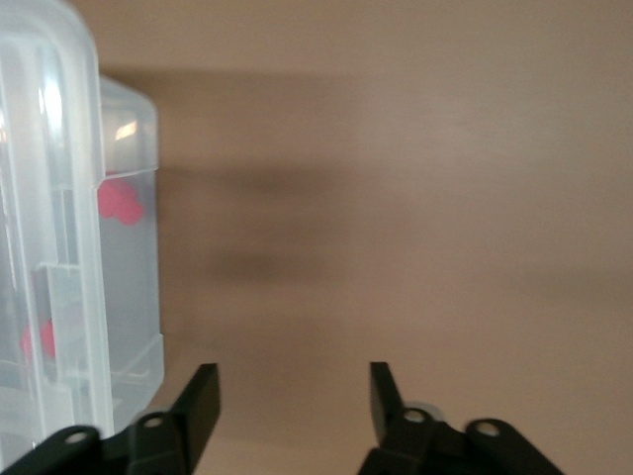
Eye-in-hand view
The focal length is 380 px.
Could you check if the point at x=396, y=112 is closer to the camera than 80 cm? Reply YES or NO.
YES.
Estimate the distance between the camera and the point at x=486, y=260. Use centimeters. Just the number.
38.7
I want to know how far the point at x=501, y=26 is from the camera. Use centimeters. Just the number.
34.1
